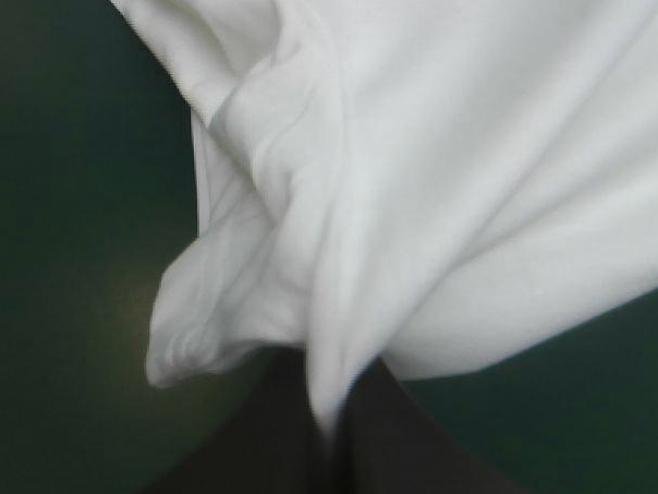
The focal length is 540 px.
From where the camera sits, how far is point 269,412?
0.08 m

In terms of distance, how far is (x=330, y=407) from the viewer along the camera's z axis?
0.323 feet

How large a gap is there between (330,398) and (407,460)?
0.03 meters

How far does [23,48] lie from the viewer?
0.744ft

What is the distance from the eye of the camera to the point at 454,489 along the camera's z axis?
62 millimetres

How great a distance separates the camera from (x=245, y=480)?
6.4 cm

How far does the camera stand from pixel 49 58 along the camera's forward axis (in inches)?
8.93

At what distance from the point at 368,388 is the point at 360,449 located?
16 mm

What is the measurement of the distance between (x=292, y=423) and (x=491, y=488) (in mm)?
29

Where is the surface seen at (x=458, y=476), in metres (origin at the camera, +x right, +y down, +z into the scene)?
(0.015, 0.027, 0.066)

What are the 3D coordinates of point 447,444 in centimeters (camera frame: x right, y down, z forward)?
(1.6, 2.6, 7.5)

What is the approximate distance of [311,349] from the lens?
0.335 ft

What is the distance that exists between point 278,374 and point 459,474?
36mm

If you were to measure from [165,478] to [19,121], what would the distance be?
0.708 feet

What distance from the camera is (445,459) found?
0.229 feet

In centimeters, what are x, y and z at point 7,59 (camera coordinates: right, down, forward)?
(-13.7, -8.0, 22.8)

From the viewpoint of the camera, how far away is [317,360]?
9.9 centimetres
